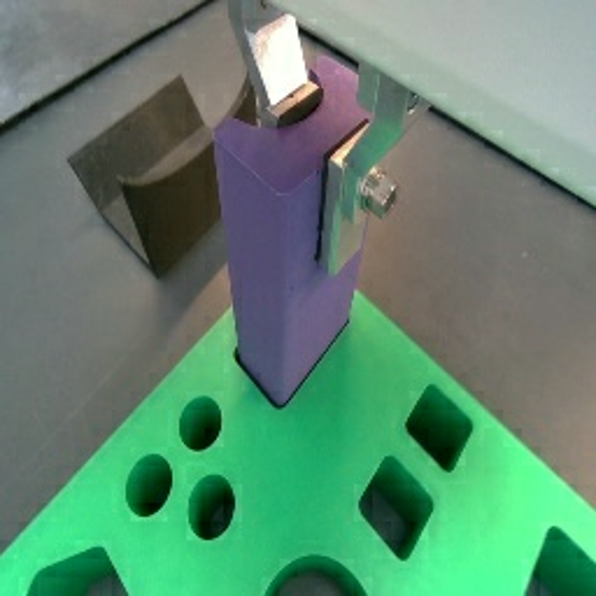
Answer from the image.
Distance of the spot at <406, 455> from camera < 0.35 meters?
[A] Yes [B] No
[A] Yes

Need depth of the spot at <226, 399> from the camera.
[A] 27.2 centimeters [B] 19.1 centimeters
[B] 19.1 centimeters

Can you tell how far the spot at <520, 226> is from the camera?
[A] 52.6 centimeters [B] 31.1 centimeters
[B] 31.1 centimeters

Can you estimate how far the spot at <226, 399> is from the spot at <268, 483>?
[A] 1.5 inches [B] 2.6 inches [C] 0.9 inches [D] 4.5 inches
[A] 1.5 inches

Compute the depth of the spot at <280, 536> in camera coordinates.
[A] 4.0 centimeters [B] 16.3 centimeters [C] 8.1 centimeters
[B] 16.3 centimeters

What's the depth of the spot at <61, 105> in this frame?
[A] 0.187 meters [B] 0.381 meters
[B] 0.381 meters

